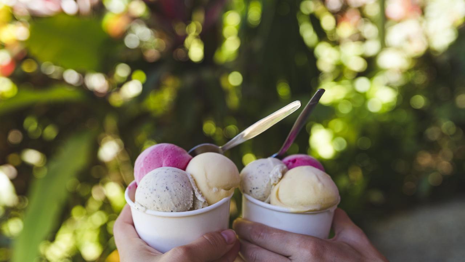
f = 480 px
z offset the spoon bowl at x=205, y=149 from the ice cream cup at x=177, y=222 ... 107 millimeters
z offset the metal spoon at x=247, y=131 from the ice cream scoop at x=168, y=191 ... 66 millimeters
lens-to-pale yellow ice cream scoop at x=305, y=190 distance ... 429 millimeters
